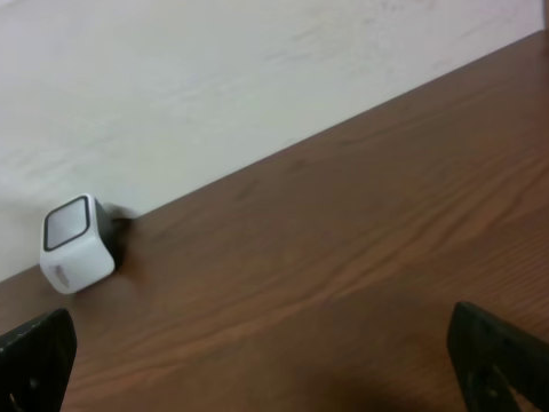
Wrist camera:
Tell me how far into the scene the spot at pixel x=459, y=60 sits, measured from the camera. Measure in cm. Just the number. 60.0
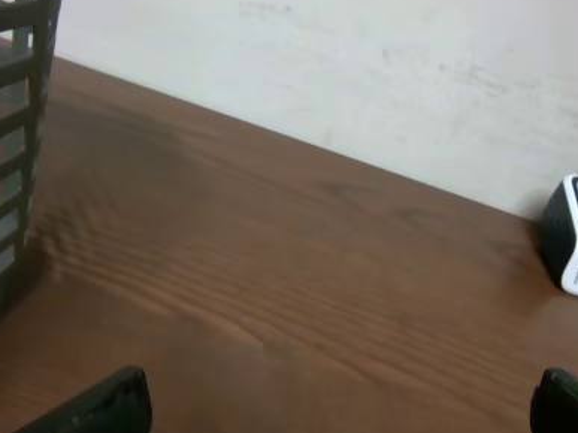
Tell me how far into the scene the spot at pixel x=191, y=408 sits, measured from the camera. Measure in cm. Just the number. 27.8
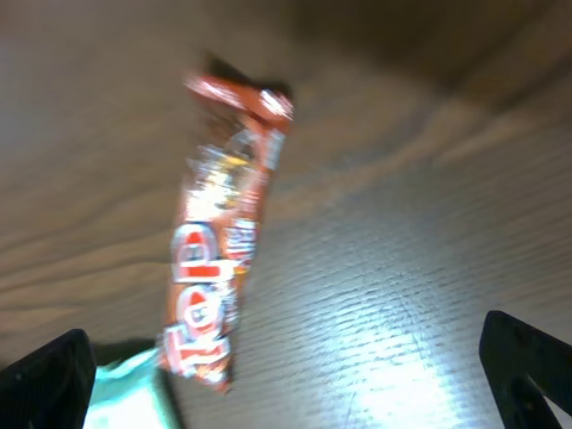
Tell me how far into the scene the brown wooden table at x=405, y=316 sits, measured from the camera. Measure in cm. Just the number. 19.8
